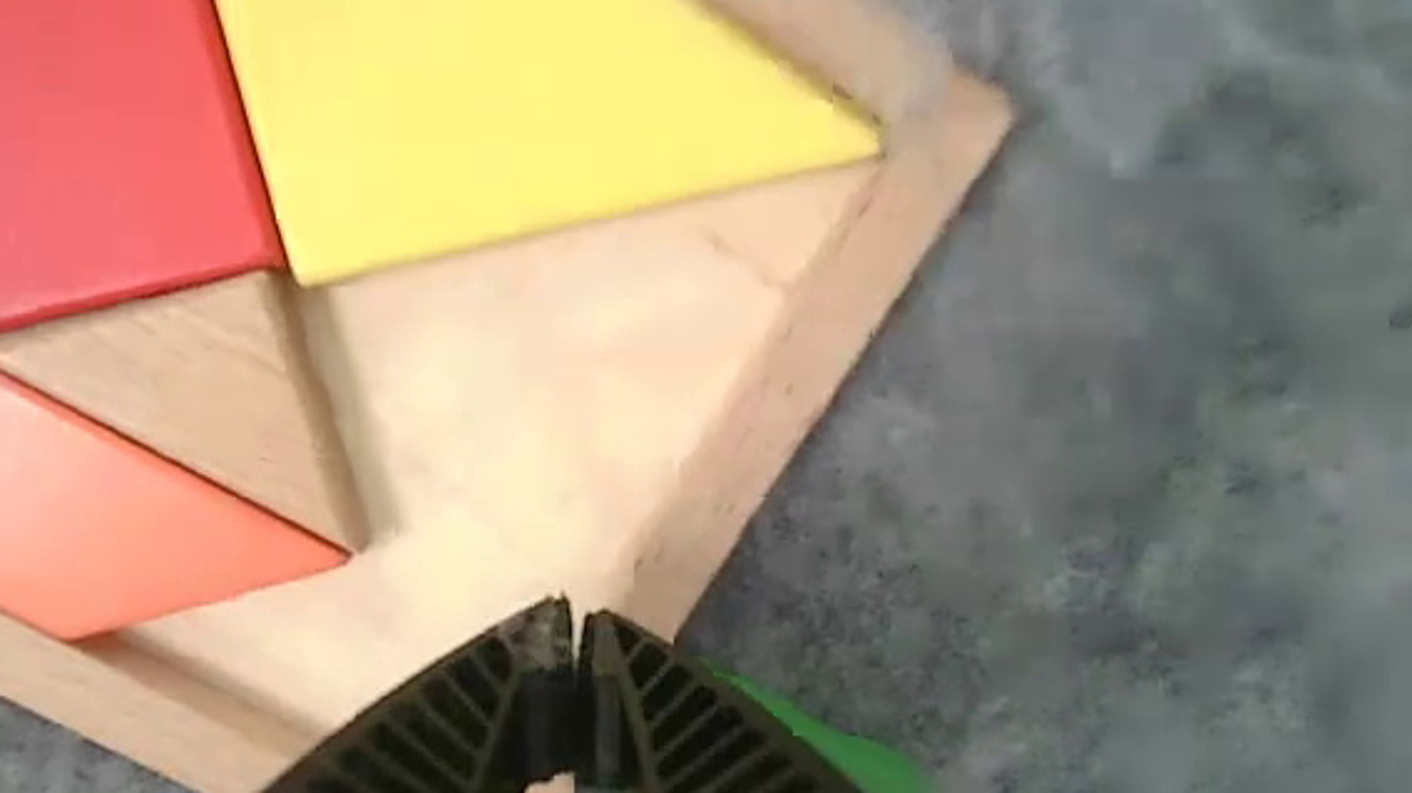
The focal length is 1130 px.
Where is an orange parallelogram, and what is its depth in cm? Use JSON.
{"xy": [50, 508], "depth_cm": 13.3}
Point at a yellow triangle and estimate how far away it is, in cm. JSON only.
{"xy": [488, 85], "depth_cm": 12.7}
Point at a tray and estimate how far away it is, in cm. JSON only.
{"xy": [834, 284], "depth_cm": 13.4}
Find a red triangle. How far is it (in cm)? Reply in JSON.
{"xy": [26, 110], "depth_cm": 12.3}
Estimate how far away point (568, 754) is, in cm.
11.6
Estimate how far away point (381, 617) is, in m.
0.146
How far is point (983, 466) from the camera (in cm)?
15.0
